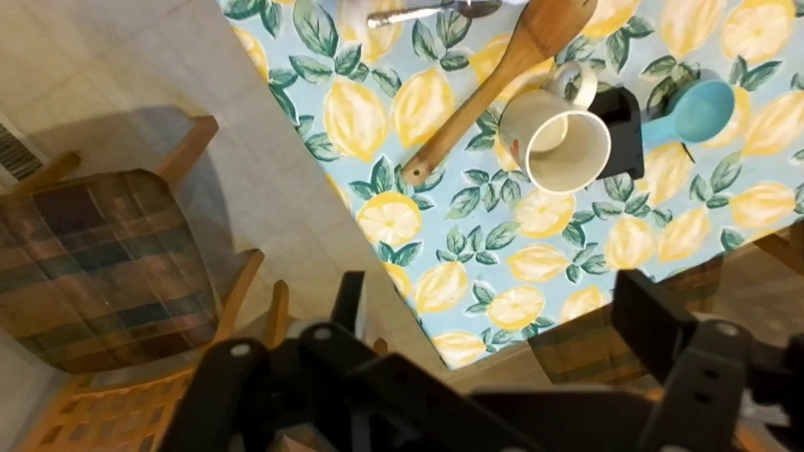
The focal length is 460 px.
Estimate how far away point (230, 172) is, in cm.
130.9
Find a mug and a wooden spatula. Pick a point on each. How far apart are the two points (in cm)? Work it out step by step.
Mug: pixel (556, 137), depth ≈ 49.6 cm
Wooden spatula: pixel (554, 19), depth ≈ 45.2 cm
Gap across the image ≈ 10.8 cm
Depth gap = 49.6 - 45.2 = 4.4 cm
Straight-line distance = √(gap across the image² + depth gap²) = √(10.8² + 4.4²) = 11.7 cm
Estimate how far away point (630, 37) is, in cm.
48.5
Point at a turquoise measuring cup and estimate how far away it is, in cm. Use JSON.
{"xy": [696, 118], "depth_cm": 51.8}
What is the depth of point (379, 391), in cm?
8.7
